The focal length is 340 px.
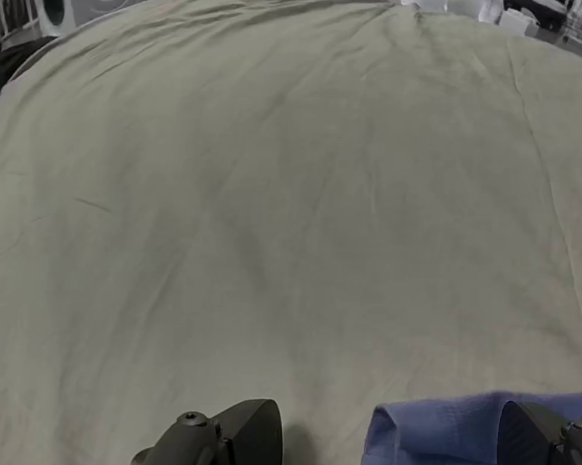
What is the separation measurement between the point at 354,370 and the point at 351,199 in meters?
0.095

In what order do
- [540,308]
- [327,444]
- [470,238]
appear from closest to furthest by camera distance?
[327,444]
[540,308]
[470,238]

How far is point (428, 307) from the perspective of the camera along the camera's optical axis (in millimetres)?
138

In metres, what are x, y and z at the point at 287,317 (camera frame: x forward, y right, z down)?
(0.142, -0.002, 0.035)

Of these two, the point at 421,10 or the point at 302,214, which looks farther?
the point at 421,10

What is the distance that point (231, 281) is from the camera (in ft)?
0.517

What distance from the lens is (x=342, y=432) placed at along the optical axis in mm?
108

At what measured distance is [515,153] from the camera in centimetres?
21.1

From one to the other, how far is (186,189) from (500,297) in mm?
182

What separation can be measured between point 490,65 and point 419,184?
276mm

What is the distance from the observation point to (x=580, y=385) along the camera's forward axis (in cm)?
10.0

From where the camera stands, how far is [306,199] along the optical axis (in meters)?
0.189

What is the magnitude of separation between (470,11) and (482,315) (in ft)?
11.948

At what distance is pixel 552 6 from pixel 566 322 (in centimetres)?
395.3

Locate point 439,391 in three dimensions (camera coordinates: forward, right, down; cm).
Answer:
(11.3, 5.4, 6.2)

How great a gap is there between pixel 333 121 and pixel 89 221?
0.177 metres

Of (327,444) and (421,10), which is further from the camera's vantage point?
(421,10)

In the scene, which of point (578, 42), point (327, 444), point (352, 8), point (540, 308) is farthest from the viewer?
point (578, 42)

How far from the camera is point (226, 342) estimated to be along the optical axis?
0.452 ft

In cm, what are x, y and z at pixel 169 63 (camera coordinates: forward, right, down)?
(35.2, -14.7, -18.7)

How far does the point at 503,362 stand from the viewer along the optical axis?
0.115m

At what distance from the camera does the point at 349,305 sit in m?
0.143

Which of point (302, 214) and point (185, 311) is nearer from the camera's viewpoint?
point (185, 311)
